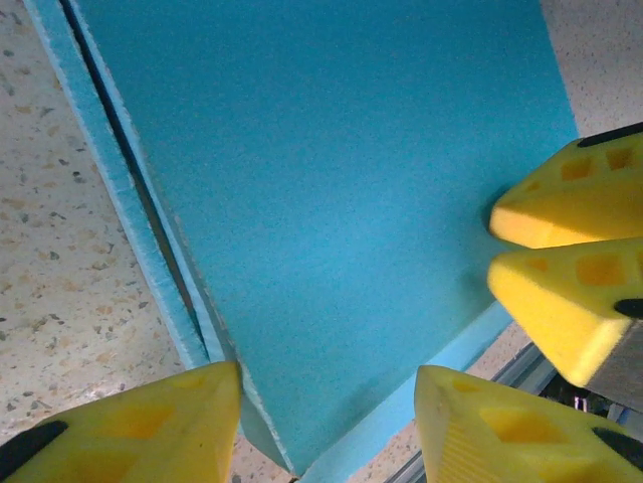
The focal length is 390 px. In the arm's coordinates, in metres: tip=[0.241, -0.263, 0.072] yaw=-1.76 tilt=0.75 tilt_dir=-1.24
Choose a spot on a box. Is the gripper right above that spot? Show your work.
Box: at (332, 181)
Spot straight below the gripper: (312, 375)
Gap right in the image ≈ 0.014 m
Gap up in the image ≈ 0.049 m
Image right, in the arm's axes = (cos(yaw), sin(yaw)) = (cos(-1.76), sin(-1.76)) = (-0.188, -0.982)
Image up, in the arm's axes = (-sin(yaw), cos(yaw)) = (0.982, -0.188)
Move = gap right × image right + gap up × image up = 0.014 × (-0.188, -0.982) + 0.049 × (0.982, -0.188) = (0.045, -0.023) m
New position = tip + move = (0.241, -0.263) + (0.045, -0.023) = (0.286, -0.286) m
Length of the move = √(0.045² + (-0.023)²) = 0.051 m
Lined up (within 0.02 m)? 0.051 ≥ 0.02, so no
